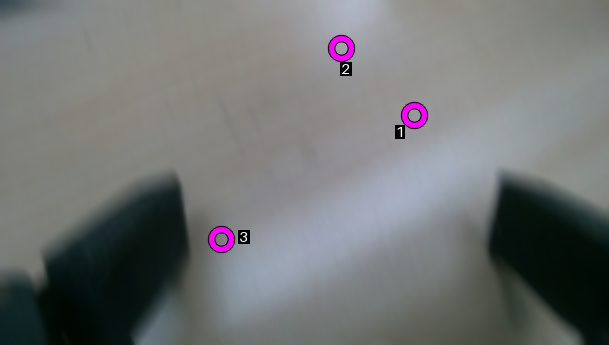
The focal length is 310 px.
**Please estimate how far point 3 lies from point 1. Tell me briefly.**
The Euclidean distance from point 3 to point 1 measures 8.3 centimeters.

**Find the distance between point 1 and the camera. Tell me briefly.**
Along the camera's viewing axis, point 1 is 11.8 centimeters out.

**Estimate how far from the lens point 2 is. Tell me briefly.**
The depth at point 2 is 13.4 centimeters.

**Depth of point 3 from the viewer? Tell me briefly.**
By my estimate, point 3 is 9.8 centimeters from the camera.

